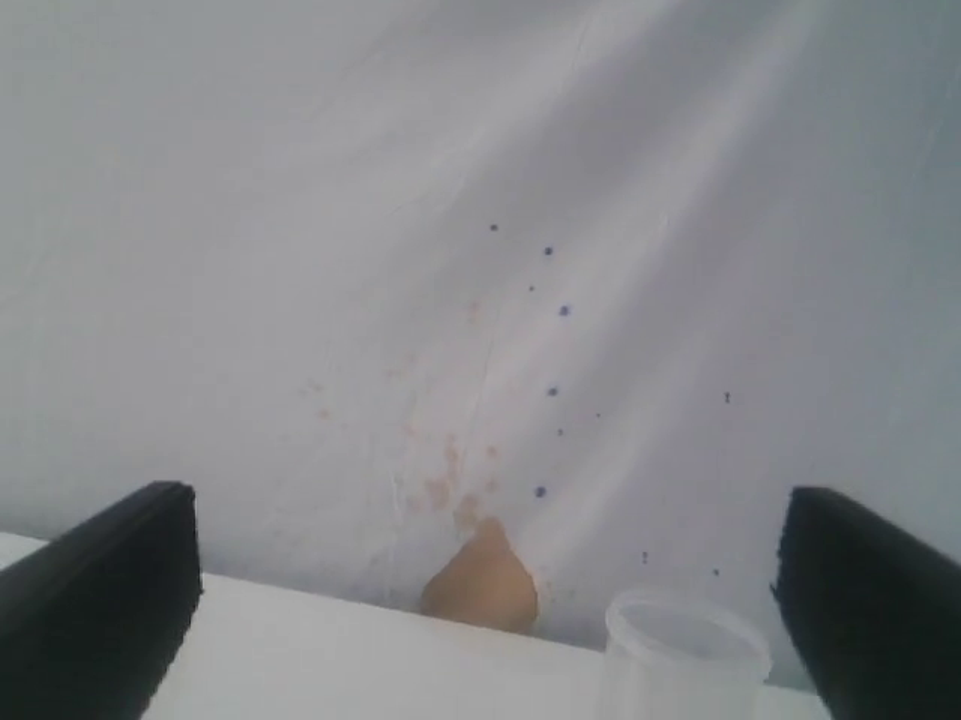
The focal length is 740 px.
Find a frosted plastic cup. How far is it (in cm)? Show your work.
Pixel: (683, 660)
Edge pixels: (605, 654), (769, 654)
Apparent size = 769 - 605 = 164 px
Real size ≈ 11.0 cm
Distance from the camera = focal length * real size / apparent size = 740 * 11.0 / 164 = 49.6 cm
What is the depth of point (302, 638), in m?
0.653
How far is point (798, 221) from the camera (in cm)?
73.9
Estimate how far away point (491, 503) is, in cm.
77.6
